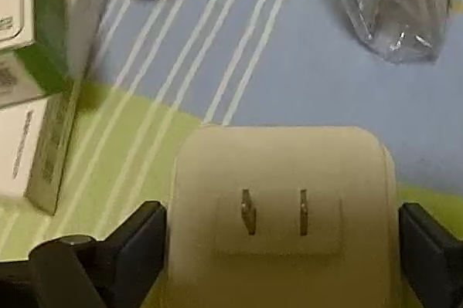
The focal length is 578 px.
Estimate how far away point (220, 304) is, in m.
0.128
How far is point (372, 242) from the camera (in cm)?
13.3
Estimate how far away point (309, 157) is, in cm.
14.4
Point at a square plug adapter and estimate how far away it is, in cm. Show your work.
Position in the image: (282, 238)
Endpoints: (169, 240), (398, 241)
Size in pixels = sqrt((398 - 169)^2 + (241 - 240)^2) = 229 px
Physical size: about 5.6 cm
Distance from the camera = focal length * physical size / size in pixels = 578 * 5.6 / 229 = 14.1 cm
